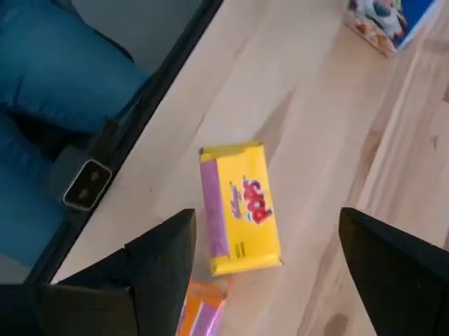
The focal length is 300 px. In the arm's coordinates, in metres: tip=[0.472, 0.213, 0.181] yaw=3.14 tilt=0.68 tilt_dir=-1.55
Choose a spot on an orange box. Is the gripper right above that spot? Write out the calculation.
Orange box: pixel (199, 308)
Going straight down, the gripper lands at: (263, 235)
Offset right in the picture ≈ -0.035 m
Offset up in the picture ≈ -0.038 m
Picture right, in the arm's axes = (cos(yaw), sin(yaw)) = (cos(3.14), sin(3.14)) = (-1.000, 0.002)
Picture up, in the arm's axes = (-sin(yaw), cos(yaw)) = (-0.002, -1.000)
Move = offset right × picture right + offset up × picture up = -0.035 × (-1.000, 0.002) + (-0.038) × (-0.002, -1.000) = (0.035, 0.038) m
New position = tip + move = (0.472, 0.213) + (0.035, 0.038) = (0.507, 0.251) m
Length of the move = √(0.035² + 0.038²) = 0.052 m
Lined up (within 0.02 m)? 0.052 ≥ 0.02, so no
